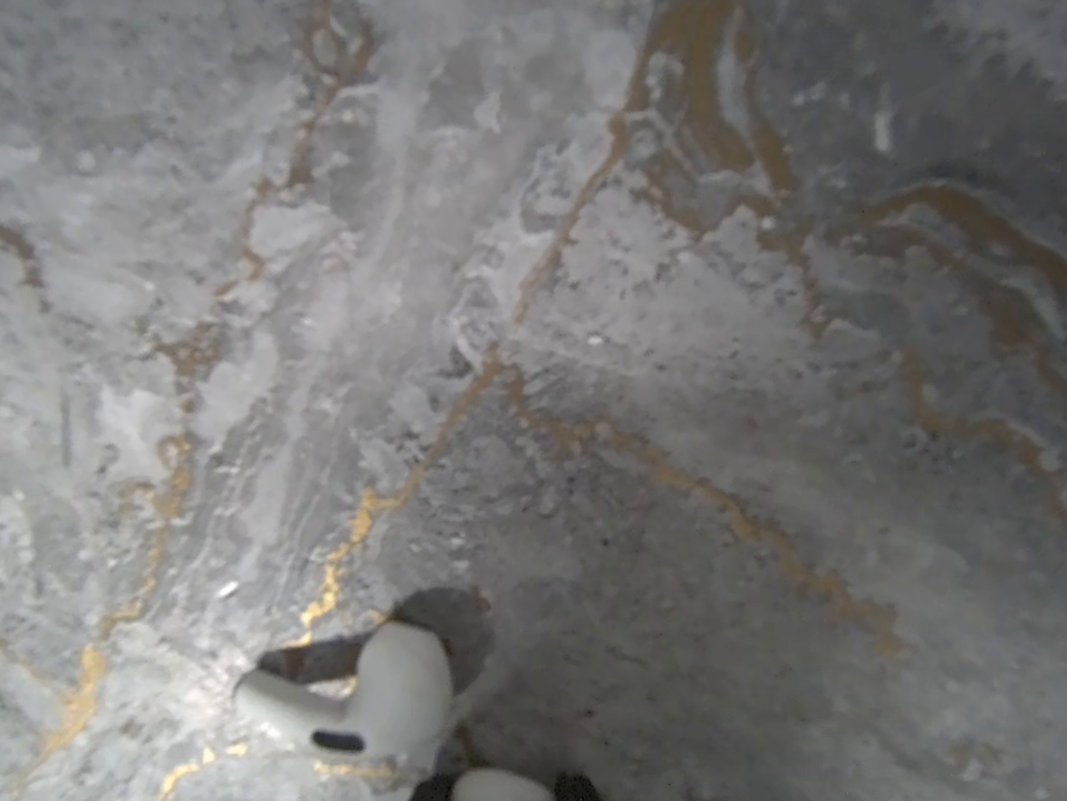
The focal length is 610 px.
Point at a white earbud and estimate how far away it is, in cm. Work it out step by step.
Position in the image: (390, 719)
Opposite edges: (279, 730), (450, 668)
Size in pixels = √((450 − 279)² + (730 − 668)²) = 182 px
Physical size ≈ 2.5 cm
Depth = focal length × physical size / size in pixels = 610 × 2.5 / 182 = 8.4 cm
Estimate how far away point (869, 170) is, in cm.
8.4
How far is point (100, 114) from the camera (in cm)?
8.5
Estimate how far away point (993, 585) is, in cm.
9.1
